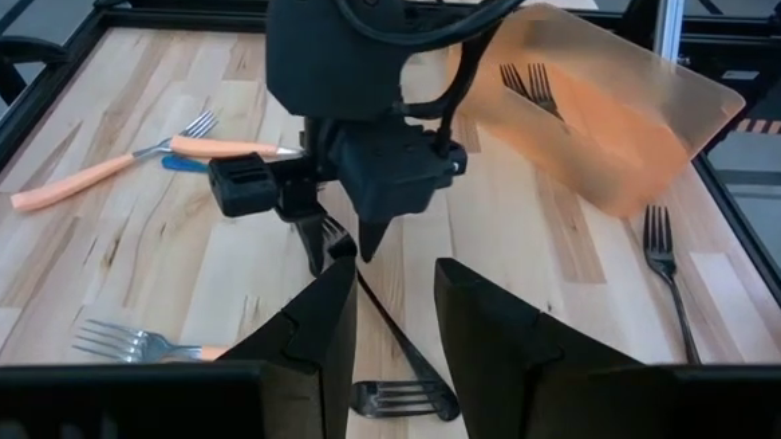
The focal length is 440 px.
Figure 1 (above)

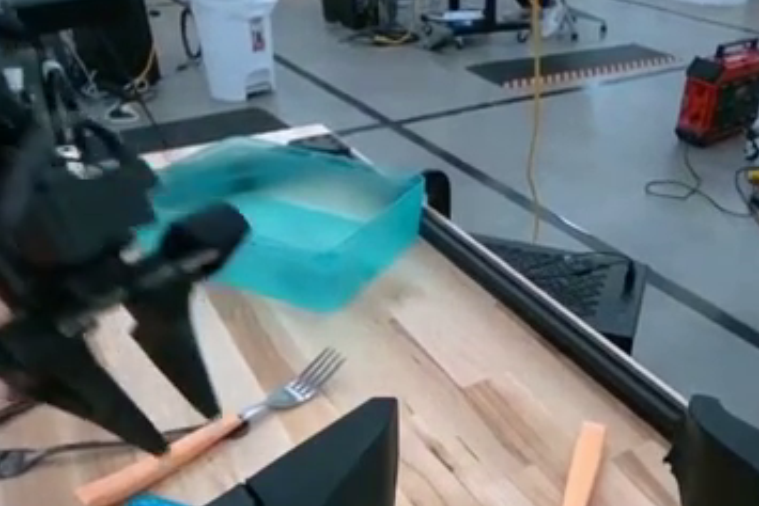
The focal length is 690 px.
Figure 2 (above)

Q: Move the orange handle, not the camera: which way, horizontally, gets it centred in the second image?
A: Left
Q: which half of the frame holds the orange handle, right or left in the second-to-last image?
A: Left
